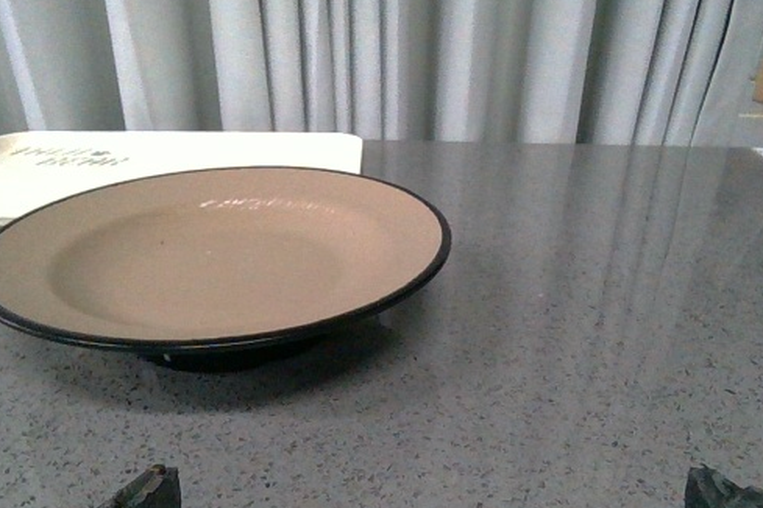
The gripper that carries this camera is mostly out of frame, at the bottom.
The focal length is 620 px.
Looking at this frame, how far are the fingertips from the plate @ 206,261?
Roughly 27.9 centimetres.
